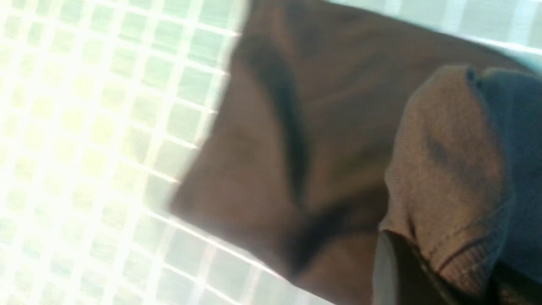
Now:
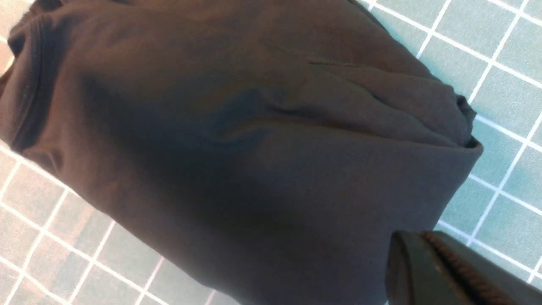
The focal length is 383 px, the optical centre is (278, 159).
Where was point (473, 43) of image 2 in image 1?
out of view
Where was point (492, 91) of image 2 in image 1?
out of view
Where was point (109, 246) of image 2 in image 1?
out of view
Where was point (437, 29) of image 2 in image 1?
out of view
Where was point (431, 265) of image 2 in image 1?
on the gripper
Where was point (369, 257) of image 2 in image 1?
out of view
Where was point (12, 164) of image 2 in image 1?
[204, 244]
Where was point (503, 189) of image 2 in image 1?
out of view
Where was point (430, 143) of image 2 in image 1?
out of view
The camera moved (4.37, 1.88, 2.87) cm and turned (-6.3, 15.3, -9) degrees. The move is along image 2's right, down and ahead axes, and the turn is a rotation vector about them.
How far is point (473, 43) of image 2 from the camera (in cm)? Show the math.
Match in image 1: out of view, so can't triangulate
Depth ~ 27.4 cm
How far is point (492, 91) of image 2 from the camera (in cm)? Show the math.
Match in image 1: out of view, so can't triangulate
Depth ~ 27.2 cm
